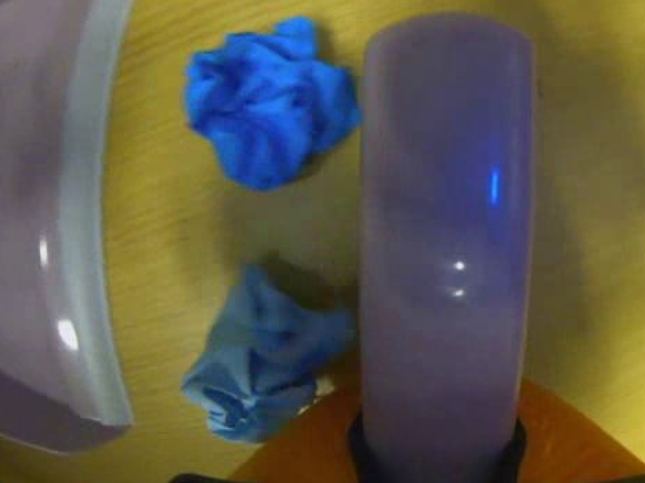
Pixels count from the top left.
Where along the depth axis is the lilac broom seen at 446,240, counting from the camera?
~7.9 centimetres
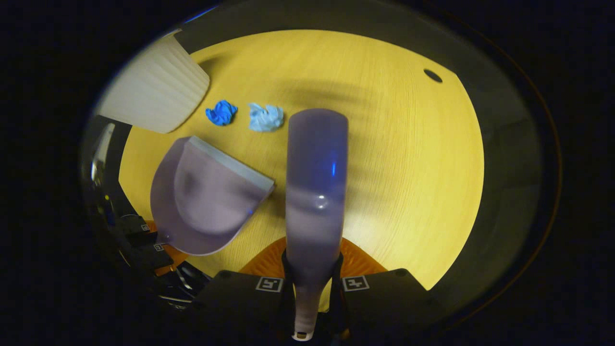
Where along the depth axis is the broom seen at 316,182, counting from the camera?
~8.2 centimetres
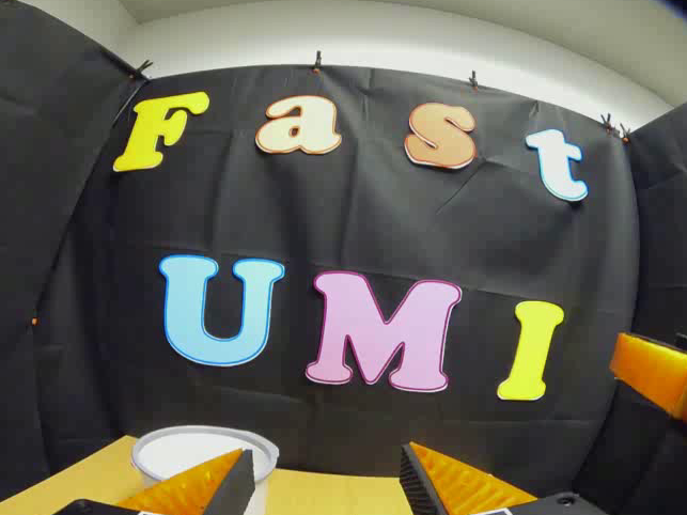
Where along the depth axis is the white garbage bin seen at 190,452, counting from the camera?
~41.9 centimetres
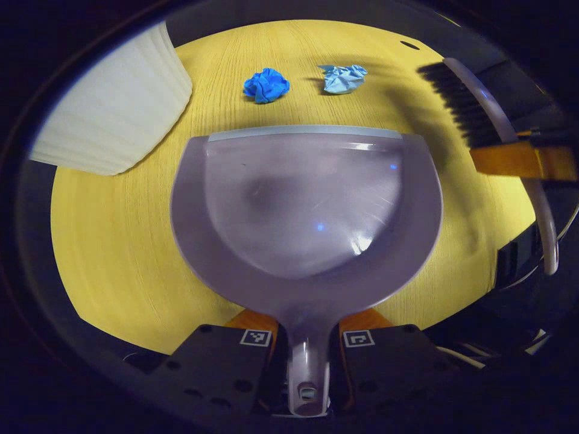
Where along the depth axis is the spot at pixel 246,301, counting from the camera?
~10.6 centimetres
